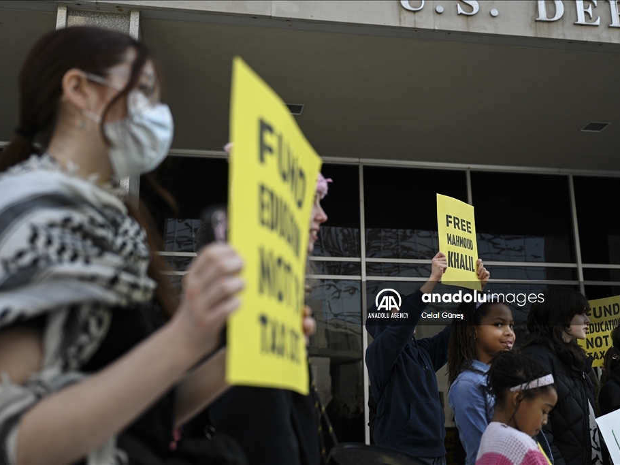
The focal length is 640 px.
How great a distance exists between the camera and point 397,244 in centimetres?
921

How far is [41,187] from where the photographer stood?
1.15m

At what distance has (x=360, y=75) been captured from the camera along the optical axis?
6868mm

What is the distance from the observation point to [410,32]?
5.99 meters

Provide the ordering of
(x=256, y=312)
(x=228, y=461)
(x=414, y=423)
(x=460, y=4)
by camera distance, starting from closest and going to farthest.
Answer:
1. (x=256, y=312)
2. (x=228, y=461)
3. (x=414, y=423)
4. (x=460, y=4)

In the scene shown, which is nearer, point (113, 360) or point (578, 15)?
point (113, 360)

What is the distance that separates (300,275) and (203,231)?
90 centimetres

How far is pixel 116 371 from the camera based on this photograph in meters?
1.00

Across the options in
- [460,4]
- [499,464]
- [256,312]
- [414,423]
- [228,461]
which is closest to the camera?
[256,312]

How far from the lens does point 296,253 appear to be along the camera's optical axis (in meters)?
1.30

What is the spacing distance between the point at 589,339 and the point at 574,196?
4.62 metres

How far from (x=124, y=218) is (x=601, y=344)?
5.31 meters

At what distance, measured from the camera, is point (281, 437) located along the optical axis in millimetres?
1811

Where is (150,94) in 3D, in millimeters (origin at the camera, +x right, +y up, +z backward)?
(-338, 290, -1348)

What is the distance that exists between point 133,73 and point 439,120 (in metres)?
7.11

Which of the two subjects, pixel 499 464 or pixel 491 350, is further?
pixel 491 350

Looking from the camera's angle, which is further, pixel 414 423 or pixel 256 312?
pixel 414 423

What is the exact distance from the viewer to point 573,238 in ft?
31.7

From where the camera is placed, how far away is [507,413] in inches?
129

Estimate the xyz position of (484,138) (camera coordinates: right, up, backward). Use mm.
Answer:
(2359, 1271, -8652)

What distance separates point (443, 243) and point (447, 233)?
0.10 meters

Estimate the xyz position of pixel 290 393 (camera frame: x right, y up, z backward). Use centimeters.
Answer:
(-6, -50, -199)

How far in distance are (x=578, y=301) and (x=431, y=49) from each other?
3.06 m
